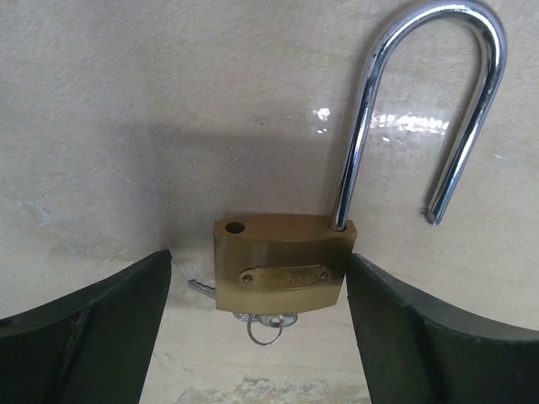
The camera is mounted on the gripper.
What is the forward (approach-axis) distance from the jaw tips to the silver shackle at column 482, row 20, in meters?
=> ~0.024 meters
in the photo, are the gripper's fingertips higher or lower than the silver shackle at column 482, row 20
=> Lower
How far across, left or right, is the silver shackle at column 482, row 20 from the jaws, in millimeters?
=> Right 70 millimeters
